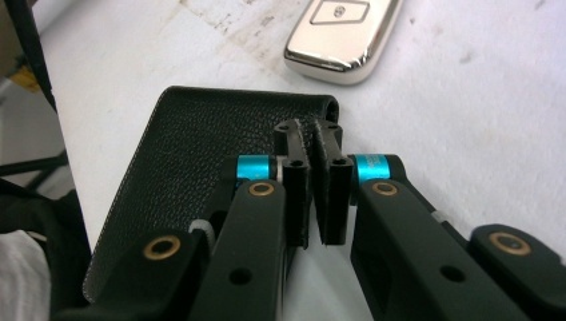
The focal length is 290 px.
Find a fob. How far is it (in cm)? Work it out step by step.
Position in the image: (343, 36)
Edge pixels: (300, 18), (383, 49)
Span in the image = √((383 - 300)² + (49 - 18)²) = 89 px
True span ≈ 4.0 cm
Depth = focal length × true span / span in the image = 290 × 4.0 / 89 = 13.0 cm
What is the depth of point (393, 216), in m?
0.065
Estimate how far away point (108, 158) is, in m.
0.188
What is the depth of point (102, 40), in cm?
26.4
